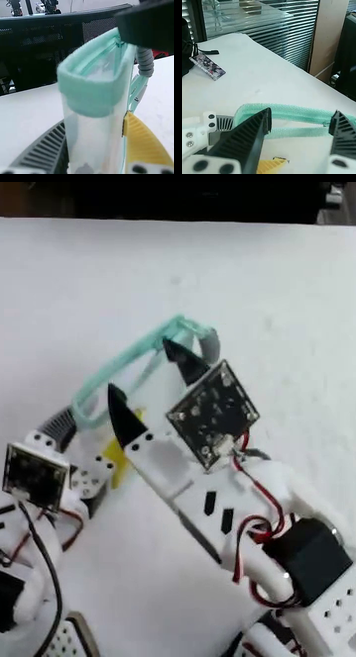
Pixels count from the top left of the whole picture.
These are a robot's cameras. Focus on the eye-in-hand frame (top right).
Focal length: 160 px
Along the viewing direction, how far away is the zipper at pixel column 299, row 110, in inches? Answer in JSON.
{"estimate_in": 6.3}
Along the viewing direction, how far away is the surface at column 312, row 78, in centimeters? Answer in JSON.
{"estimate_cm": 54.1}
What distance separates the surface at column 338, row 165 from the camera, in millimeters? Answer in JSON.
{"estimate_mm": 74}
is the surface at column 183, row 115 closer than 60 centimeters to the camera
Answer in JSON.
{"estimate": true}
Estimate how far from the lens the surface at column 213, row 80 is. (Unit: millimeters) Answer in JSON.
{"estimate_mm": 496}
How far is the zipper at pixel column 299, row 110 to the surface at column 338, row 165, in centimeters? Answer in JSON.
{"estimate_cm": 8.6}
